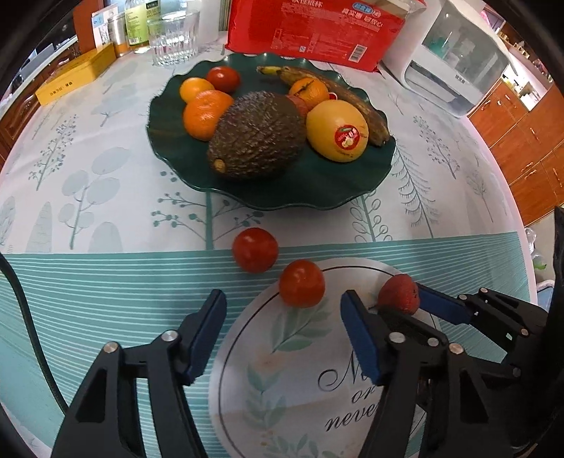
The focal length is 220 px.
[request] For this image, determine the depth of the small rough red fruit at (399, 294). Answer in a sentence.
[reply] The camera depth at the small rough red fruit at (399, 294) is 0.128 m.
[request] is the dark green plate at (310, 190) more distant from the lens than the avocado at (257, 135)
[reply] Yep.
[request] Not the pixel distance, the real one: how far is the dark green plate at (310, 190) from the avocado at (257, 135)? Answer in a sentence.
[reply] The dark green plate at (310, 190) and the avocado at (257, 135) are 0.061 m apart.
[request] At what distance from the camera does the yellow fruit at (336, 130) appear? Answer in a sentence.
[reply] Seen from the camera, the yellow fruit at (336, 130) lies at a depth of 0.144 m.
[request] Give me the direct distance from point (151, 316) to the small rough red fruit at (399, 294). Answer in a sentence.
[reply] The straight-line distance between point (151, 316) and the small rough red fruit at (399, 294) is 0.167 m.
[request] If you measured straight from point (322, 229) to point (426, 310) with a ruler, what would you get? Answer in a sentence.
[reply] Measured in 3D, the distance from point (322, 229) to point (426, 310) is 0.107 m.
